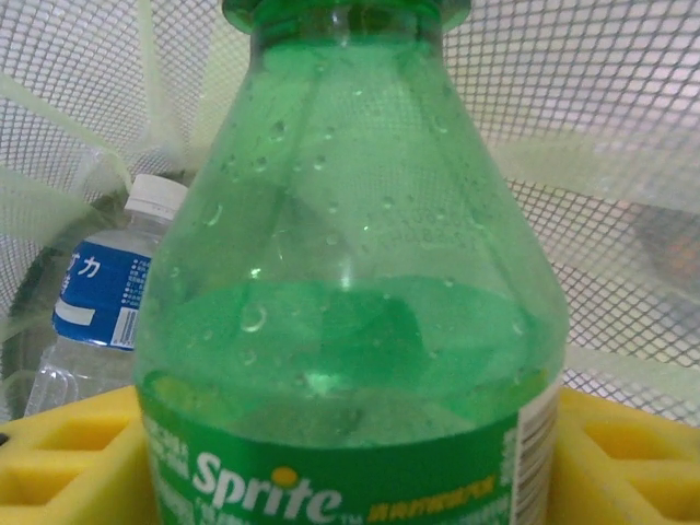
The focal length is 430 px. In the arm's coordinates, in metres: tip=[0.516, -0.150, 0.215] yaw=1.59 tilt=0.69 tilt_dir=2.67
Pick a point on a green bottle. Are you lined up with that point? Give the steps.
Green bottle: pixel (351, 341)
Spot straight below the gripper: (352, 394)
Offset right in the image ≈ -0.015 m
Offset up in the image ≈ 0.016 m
Image right, in the arm's axes = (cos(yaw), sin(yaw)) = (cos(1.59), sin(1.59)) = (-0.019, 1.000)
Image up, in the arm's axes = (-sin(yaw), cos(yaw)) = (-1.000, -0.019)
Move = offset right × image right + offset up × image up = -0.015 × (-0.019, 1.000) + 0.016 × (-1.000, -0.019) = (-0.016, -0.015) m
Goal = tip + move = (0.516, -0.150) + (-0.016, -0.015) = (0.500, -0.165) m
Length of the move = √((-0.016)² + (-0.015)²) = 0.022 m
Lined up (within 0.02 m)? 0.022 ≥ 0.02, so no
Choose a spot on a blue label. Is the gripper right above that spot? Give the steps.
Blue label: pixel (95, 311)
Spot straight below the gripper: (352, 394)
Offset right in the image ≈ -0.077 m
Offset up in the image ≈ 0.013 m
Image right, in the arm's axes = (cos(yaw), sin(yaw)) = (cos(1.59), sin(1.59)) = (-0.019, 1.000)
Image up, in the arm's axes = (-sin(yaw), cos(yaw)) = (-1.000, -0.019)
Move = offset right × image right + offset up × image up = -0.077 × (-0.019, 1.000) + 0.013 × (-1.000, -0.019) = (-0.012, -0.077) m
Goal = tip + move = (0.516, -0.150) + (-0.012, -0.077) = (0.504, -0.227) m
Length of the move = √((-0.012)² + (-0.077)²) = 0.078 m
Lined up (within 0.02 m)? 0.078 ≥ 0.02, so no
